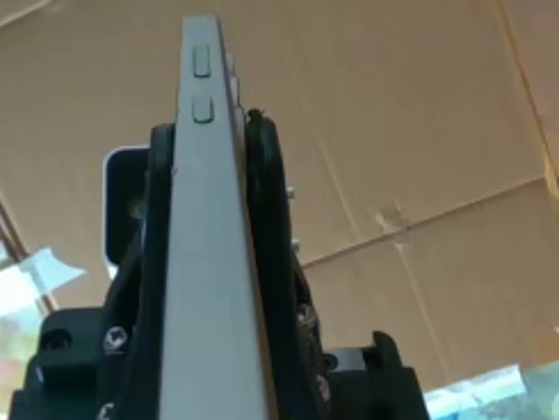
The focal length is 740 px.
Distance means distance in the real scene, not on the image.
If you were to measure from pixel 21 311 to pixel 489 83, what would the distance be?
600 millimetres

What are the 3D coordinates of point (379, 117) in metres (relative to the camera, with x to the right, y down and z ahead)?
(0.106, -0.100, 0.822)

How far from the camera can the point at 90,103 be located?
0.812 m

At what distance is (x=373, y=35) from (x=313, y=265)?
0.267 metres

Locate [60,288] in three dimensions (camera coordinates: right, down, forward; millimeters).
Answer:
(-266, 95, 873)

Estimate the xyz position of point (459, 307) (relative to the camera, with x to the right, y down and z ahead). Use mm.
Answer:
(206, 113, 889)

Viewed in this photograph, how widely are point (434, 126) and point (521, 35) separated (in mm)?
127

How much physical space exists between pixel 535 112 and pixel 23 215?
0.582 meters

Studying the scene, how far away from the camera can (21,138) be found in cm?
82.2

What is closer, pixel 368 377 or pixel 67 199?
pixel 368 377

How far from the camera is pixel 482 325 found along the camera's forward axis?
2.939ft

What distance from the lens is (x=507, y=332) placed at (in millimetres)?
899

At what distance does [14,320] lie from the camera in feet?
2.905

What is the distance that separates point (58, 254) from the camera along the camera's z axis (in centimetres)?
86.2

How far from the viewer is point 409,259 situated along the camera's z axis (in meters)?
0.871

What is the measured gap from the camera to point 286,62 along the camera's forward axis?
80.3cm

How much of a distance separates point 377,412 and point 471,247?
2.341ft

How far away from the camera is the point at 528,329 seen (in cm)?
89.8

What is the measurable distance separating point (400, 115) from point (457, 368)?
0.316 metres
